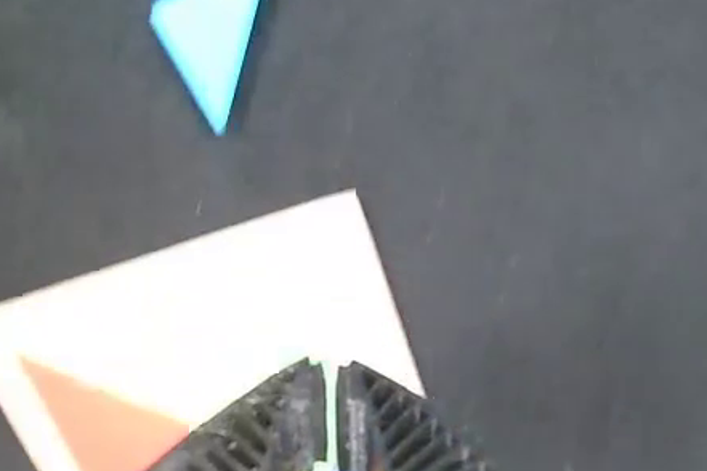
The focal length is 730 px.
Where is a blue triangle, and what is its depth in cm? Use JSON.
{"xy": [214, 29], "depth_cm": 20.4}
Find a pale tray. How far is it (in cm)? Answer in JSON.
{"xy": [239, 298], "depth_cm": 22.9}
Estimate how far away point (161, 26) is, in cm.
20.2
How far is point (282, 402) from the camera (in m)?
0.117
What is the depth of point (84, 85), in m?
0.205
